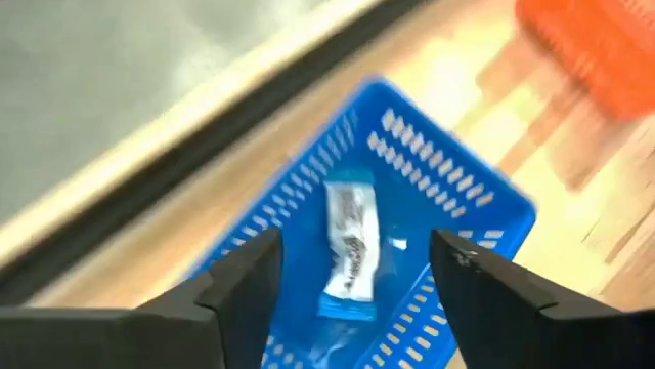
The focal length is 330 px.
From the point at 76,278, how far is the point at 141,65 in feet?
3.866

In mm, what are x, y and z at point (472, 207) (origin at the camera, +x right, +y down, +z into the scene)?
(85, 12, 196)

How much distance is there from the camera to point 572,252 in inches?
9.09

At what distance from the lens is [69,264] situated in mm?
188

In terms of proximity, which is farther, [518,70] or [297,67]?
[518,70]

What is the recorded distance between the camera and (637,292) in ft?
0.753

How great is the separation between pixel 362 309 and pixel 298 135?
0.119 m

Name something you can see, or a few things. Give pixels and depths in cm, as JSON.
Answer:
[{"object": "shiny-wrapped blue-and-white candy bar", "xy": [351, 249], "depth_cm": 20.2}]

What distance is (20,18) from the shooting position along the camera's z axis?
3.698 feet

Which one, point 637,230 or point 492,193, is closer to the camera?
point 492,193

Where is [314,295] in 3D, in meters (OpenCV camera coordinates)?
(-0.009, 0.066, 0.202)

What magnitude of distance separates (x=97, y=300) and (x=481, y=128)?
0.902 ft

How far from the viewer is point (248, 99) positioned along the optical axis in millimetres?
215

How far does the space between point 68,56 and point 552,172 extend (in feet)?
4.706

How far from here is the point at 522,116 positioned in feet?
0.829

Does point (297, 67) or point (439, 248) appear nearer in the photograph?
point (439, 248)

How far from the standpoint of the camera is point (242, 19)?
4.036 ft

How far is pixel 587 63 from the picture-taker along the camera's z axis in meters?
0.249
